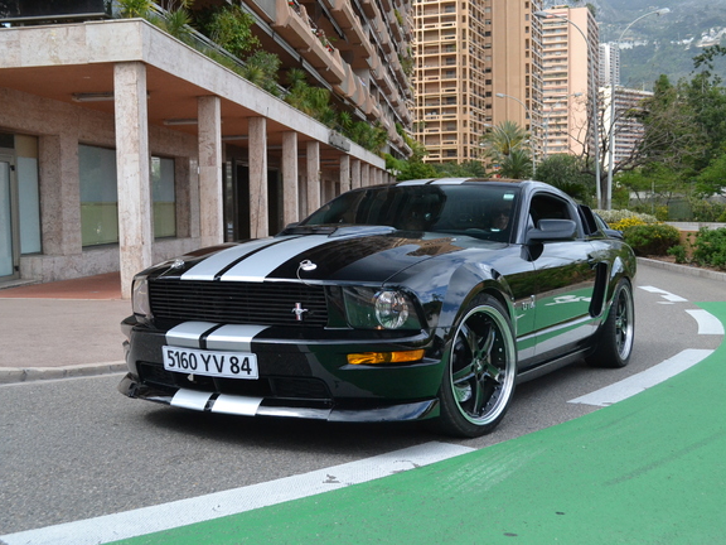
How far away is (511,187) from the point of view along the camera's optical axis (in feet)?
18.1

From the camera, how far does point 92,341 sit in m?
8.23

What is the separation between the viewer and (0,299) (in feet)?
41.6

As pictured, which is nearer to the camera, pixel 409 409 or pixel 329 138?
pixel 409 409

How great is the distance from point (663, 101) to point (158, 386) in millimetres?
52904

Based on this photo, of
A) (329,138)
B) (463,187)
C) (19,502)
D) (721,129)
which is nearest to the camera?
(19,502)

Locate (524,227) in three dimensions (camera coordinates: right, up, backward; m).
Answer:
(1.04, 0.29, -5.25)

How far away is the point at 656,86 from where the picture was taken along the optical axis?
56.3 meters

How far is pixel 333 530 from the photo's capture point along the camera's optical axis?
119 inches

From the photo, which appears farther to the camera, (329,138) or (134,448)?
(329,138)

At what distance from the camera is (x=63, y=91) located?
15148mm

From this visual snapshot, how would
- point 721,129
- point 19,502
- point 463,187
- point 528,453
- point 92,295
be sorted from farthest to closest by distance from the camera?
point 721,129, point 92,295, point 463,187, point 528,453, point 19,502

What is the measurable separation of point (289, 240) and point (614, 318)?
2964 mm

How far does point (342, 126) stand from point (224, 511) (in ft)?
109

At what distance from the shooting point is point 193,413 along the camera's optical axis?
490 centimetres

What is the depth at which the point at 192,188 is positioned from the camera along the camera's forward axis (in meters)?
23.3

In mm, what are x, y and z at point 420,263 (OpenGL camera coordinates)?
(291, 48, -4137)

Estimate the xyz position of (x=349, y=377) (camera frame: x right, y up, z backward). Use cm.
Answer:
(-6, -49, -383)

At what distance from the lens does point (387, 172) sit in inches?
2065

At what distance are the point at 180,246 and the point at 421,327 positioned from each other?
19.7m

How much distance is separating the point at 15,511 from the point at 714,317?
9234 mm

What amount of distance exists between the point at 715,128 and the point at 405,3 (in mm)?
29823
